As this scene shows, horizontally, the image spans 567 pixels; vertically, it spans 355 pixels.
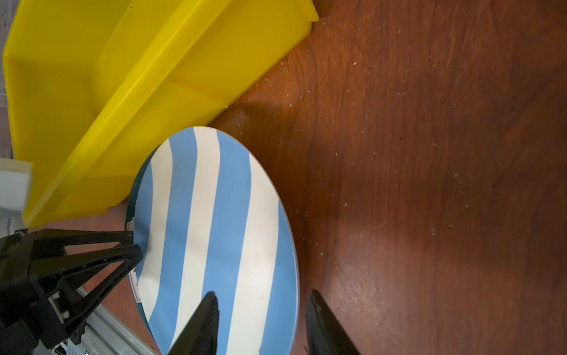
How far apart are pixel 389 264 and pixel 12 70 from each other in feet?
1.610

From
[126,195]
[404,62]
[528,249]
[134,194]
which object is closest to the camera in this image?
[528,249]

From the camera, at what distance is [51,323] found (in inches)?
6.77

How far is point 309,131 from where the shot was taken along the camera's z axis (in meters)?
0.189

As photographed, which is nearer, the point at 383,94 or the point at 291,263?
the point at 291,263

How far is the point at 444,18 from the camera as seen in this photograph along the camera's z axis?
0.497ft

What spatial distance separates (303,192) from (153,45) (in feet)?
0.463

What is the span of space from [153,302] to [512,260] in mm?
290

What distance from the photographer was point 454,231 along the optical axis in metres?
0.150

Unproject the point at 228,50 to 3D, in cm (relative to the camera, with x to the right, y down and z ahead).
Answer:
(-4.0, -8.3, 15.5)

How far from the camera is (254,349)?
0.543 ft

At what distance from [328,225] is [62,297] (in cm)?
23.7

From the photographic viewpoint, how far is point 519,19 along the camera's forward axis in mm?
138

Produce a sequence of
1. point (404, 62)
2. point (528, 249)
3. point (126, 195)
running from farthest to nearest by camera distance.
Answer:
point (126, 195) → point (404, 62) → point (528, 249)

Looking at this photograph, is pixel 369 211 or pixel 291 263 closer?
pixel 291 263

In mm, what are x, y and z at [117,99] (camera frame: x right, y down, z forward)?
(-111, -49, 140)

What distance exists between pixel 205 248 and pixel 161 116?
0.112 metres

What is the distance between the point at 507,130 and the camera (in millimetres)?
140

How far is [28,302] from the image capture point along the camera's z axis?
16.1 cm

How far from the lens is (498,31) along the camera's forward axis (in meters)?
0.141

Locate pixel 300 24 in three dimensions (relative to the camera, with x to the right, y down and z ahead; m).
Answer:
(0.012, -0.107, 0.169)

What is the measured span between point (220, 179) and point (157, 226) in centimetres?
11.0
